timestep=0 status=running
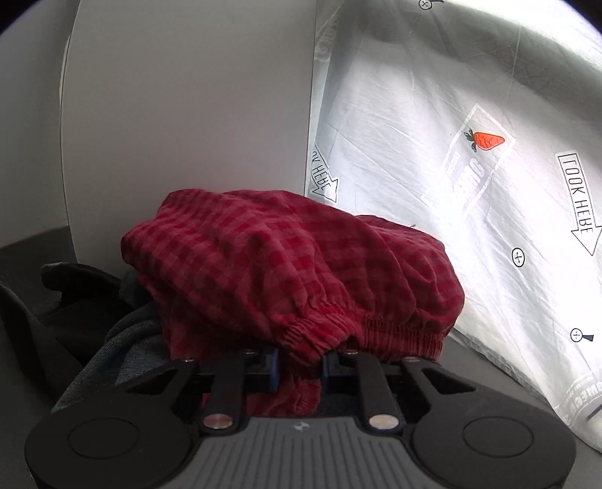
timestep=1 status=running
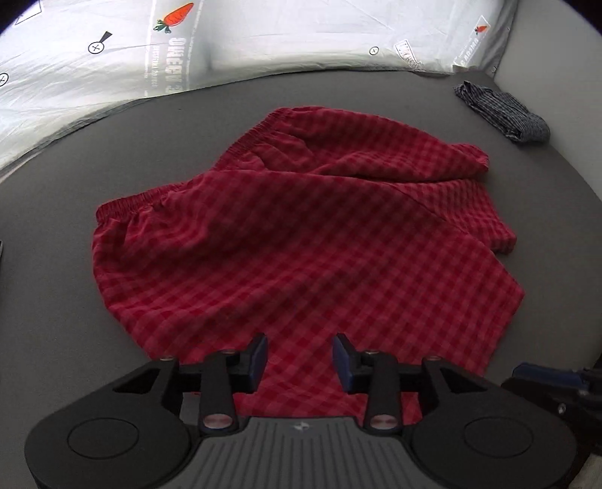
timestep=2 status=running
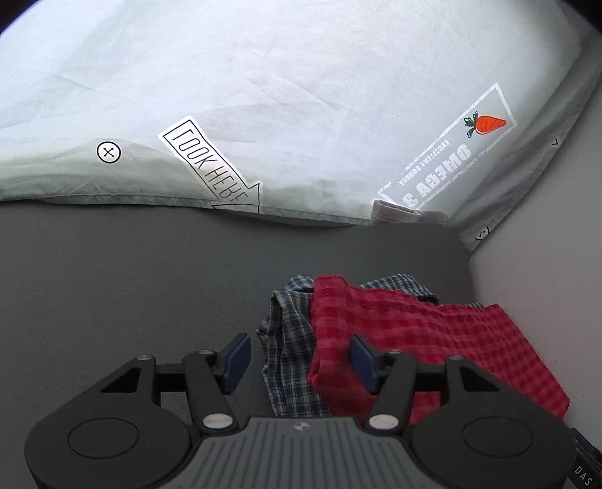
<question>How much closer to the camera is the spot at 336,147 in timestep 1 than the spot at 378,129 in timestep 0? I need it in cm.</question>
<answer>10.4 cm</answer>
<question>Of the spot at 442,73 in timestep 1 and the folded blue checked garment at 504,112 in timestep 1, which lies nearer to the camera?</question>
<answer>the folded blue checked garment at 504,112 in timestep 1</answer>
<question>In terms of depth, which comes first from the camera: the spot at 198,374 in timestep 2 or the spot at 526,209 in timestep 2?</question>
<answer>the spot at 198,374 in timestep 2</answer>
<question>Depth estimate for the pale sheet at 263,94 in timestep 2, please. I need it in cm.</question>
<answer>22.8 cm</answer>
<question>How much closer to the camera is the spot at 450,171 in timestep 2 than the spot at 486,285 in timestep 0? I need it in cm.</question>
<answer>7.3 cm</answer>
